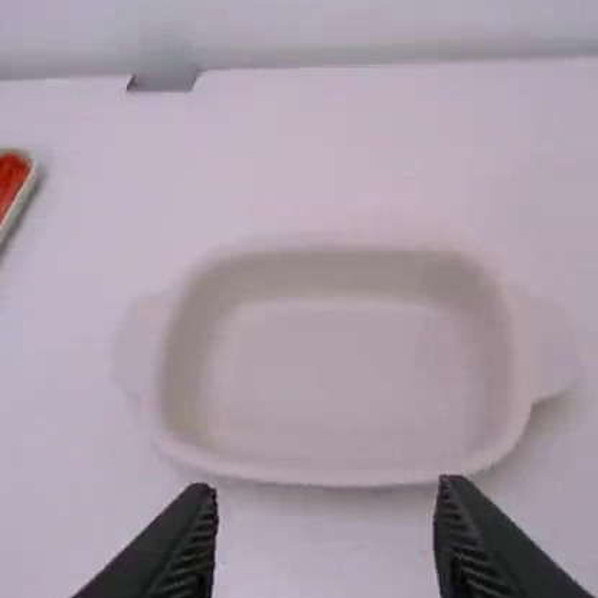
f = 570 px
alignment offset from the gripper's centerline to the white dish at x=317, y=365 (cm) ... left 0.6, down 10.5
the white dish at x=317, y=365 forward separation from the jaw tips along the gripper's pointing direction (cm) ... 21.4
